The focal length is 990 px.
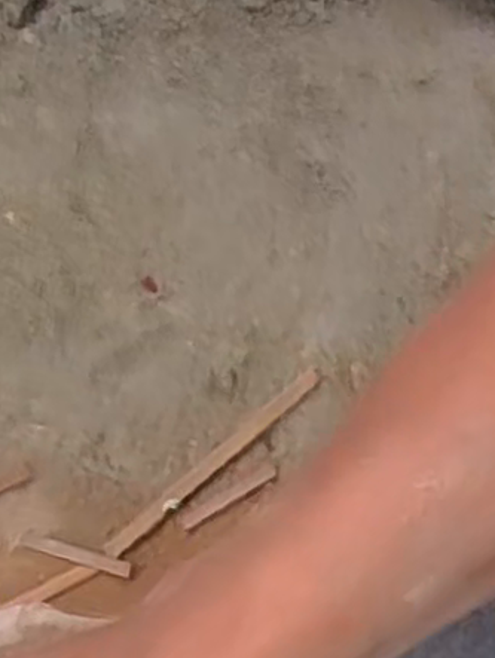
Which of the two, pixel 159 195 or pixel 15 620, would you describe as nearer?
pixel 15 620

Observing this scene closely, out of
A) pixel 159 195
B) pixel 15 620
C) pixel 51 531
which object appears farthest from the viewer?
pixel 159 195

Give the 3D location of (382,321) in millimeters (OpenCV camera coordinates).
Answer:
(67, -4, 495)

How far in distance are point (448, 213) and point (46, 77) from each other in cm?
22.8

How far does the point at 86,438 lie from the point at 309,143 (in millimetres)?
192

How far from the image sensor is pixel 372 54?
21.42 inches

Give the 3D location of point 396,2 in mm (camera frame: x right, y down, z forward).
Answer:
(86, -189, 553)

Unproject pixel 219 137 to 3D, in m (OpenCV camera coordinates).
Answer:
(-0.015, -0.104, 0.528)

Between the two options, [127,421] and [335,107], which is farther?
[335,107]

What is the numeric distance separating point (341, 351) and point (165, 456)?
98 mm

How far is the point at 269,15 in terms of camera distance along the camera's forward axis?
55.1 centimetres

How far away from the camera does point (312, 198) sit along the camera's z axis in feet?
1.688

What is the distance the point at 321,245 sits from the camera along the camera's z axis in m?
0.507

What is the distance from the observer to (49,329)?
0.495 m

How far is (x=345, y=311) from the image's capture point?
497 millimetres

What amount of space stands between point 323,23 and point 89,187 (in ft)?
0.547

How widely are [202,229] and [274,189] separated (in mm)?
44

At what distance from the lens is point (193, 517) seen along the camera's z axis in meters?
0.467

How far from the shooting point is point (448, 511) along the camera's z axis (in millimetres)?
227

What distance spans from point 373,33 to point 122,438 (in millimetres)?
266

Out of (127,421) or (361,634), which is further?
(127,421)

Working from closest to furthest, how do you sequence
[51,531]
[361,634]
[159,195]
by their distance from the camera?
[361,634]
[51,531]
[159,195]

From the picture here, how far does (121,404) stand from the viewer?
1.586ft
